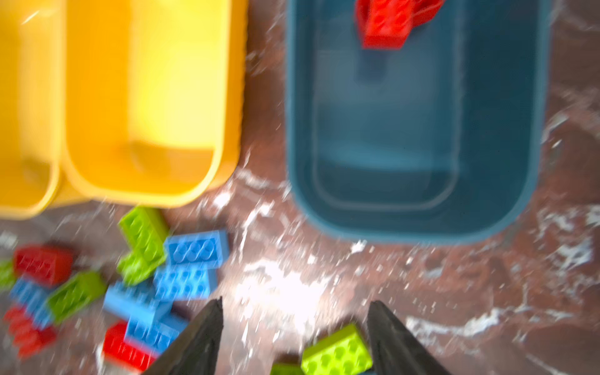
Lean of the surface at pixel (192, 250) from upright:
87 degrees
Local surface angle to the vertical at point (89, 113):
10 degrees
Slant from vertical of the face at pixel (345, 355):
88 degrees
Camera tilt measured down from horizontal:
82 degrees
